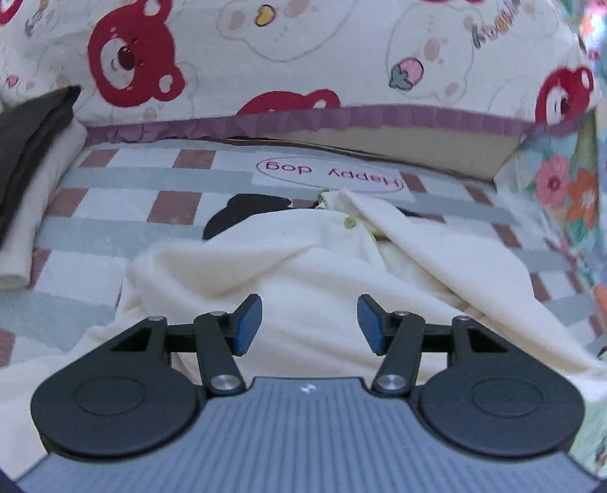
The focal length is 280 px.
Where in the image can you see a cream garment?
(304,257)

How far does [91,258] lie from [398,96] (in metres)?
0.595

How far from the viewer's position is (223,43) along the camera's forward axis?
0.403 meters

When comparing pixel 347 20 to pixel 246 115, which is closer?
pixel 347 20

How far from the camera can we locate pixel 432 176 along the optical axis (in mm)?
593

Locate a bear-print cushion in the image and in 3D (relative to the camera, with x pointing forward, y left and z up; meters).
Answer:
(304, 49), at (0.427, 0.015, 0.358)

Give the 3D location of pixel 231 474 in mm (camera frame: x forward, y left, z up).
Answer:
(35, 14, -40)

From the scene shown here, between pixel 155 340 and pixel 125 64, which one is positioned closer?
pixel 155 340

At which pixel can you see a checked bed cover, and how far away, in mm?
(125,197), 360 mm

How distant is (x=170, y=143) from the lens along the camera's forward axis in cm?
48.9

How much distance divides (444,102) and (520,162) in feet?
0.969

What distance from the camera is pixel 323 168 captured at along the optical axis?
512 millimetres

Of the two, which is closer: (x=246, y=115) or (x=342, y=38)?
(x=342, y=38)

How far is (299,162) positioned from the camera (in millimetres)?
513

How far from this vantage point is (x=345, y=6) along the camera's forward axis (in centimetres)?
37.1

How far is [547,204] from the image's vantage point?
56.2cm

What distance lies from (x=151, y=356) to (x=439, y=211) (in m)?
0.525

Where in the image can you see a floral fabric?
(565, 190)

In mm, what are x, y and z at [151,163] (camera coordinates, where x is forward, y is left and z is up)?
(433, 289, 146)

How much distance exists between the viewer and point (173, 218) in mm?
352

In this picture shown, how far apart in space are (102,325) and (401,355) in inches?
11.42

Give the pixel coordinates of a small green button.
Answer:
(349, 222)
